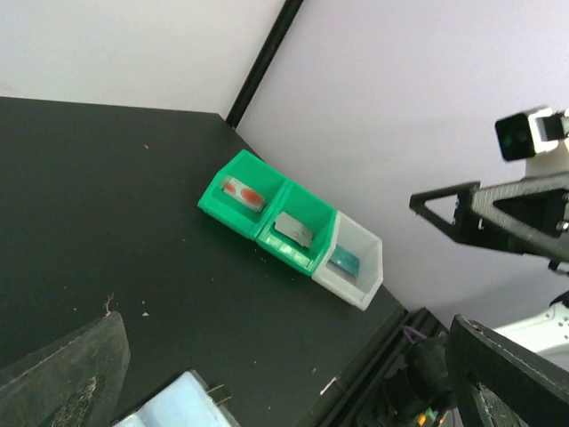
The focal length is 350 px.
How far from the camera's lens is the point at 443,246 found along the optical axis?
0.76 meters

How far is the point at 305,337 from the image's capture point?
55.5cm

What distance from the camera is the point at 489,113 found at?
0.67m

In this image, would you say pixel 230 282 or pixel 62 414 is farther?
pixel 230 282

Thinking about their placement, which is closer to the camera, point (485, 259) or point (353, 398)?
point (353, 398)

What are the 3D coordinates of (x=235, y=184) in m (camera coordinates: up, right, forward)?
(0.068, -0.108, 0.747)

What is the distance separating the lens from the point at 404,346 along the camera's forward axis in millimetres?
663

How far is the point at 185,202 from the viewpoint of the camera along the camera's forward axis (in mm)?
638

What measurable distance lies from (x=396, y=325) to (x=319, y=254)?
252mm

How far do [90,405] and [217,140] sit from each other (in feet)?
2.72

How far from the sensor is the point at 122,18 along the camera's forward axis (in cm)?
64.0

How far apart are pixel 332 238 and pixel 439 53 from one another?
0.43 m

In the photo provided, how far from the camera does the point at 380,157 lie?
0.81 m

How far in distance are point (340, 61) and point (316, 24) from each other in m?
0.12

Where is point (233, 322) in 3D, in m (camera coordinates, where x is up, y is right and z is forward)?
(-0.153, -0.076, 0.505)

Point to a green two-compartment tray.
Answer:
(268, 233)

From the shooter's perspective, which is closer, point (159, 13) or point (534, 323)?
point (534, 323)

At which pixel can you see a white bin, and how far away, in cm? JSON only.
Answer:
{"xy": [364, 268], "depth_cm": 73.3}

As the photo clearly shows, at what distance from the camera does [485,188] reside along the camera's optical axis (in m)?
0.25
